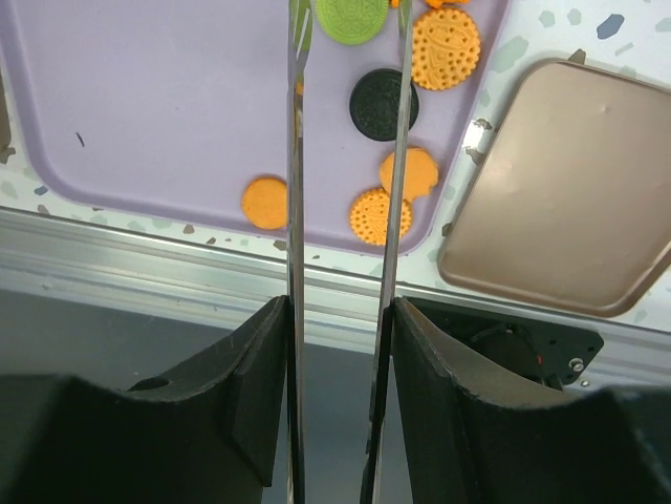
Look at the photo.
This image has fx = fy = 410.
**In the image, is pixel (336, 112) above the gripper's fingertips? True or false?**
true

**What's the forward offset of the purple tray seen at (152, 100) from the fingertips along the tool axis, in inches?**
~7.2in

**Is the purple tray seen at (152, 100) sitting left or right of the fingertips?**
left

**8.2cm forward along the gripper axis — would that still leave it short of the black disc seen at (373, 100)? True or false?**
true

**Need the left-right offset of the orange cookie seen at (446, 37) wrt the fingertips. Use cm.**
right by 6.3cm

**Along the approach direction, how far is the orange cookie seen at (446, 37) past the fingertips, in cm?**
~18.0cm

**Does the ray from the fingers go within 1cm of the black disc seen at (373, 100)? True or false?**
false

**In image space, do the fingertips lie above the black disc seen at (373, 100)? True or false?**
false

